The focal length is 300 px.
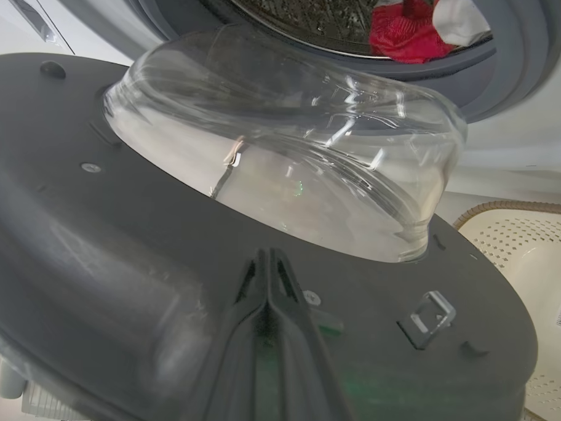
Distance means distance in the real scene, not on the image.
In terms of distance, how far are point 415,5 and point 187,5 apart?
0.24 m

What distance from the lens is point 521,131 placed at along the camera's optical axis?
0.998 feet

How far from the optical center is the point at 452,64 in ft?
1.04

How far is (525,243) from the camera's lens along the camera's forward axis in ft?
1.66

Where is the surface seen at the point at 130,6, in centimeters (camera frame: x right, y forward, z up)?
(-13.2, 26.4, 17.9)

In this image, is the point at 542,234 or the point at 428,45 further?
the point at 542,234

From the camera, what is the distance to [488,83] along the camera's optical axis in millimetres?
259

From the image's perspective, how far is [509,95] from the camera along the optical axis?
25.4 cm

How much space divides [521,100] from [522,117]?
0.03 metres

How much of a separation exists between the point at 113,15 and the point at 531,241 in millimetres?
644

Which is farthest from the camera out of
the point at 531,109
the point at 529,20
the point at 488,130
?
the point at 488,130

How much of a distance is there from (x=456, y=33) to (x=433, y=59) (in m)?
0.04

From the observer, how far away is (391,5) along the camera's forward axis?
0.37 m

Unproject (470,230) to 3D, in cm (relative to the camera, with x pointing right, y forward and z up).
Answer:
(28.9, 47.9, -3.2)

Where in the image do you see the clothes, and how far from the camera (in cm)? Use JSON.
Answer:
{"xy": [405, 32], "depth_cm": 35.9}

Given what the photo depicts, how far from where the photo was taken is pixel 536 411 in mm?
329

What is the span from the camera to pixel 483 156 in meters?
0.38
